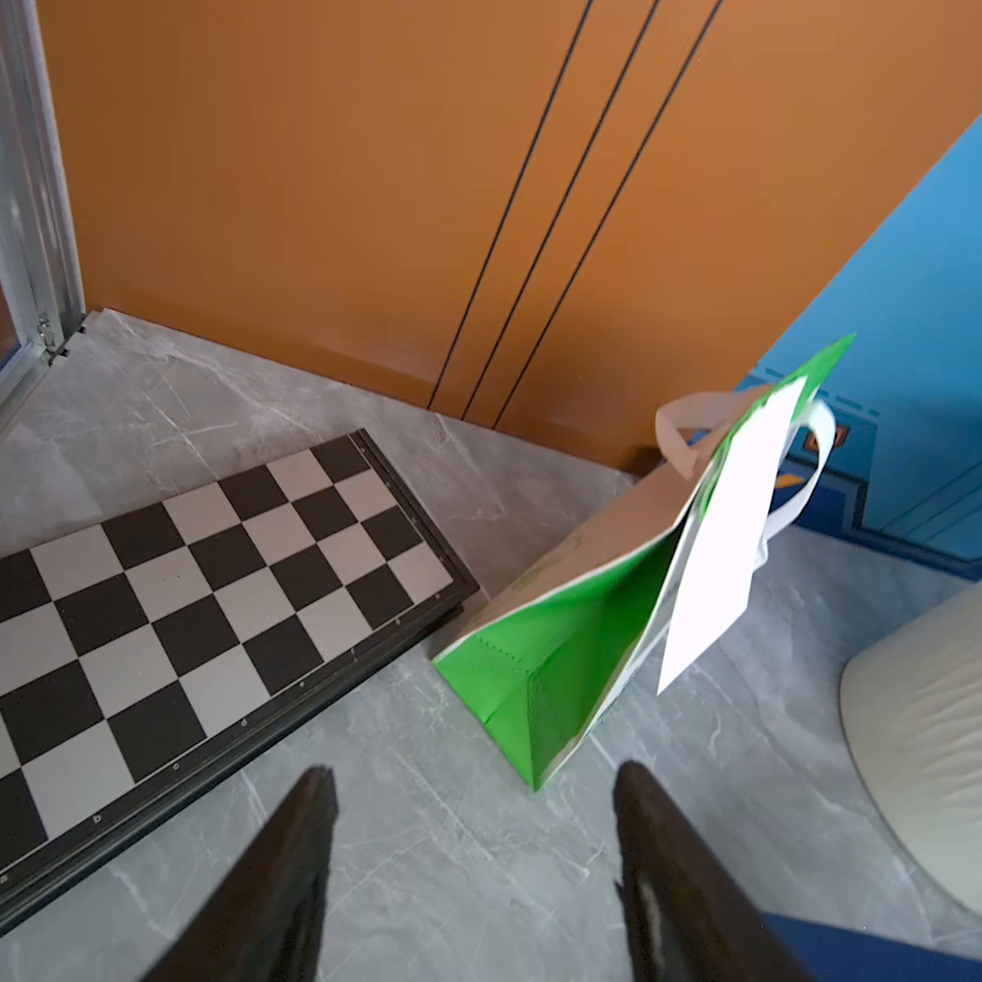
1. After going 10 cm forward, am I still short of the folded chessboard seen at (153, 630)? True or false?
True
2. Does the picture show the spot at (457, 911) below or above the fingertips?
The spot at (457, 911) appears below the fingertips in the picture.
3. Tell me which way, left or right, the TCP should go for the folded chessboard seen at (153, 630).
Relative to the end effector, the folded chessboard seen at (153, 630) falls on the left.
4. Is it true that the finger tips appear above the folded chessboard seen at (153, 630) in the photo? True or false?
False.
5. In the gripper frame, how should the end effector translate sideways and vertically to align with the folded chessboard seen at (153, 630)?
To center the folded chessboard seen at (153, 630) on the tool axis, the gripper moves 18.4 cm left and 12.3 cm down.
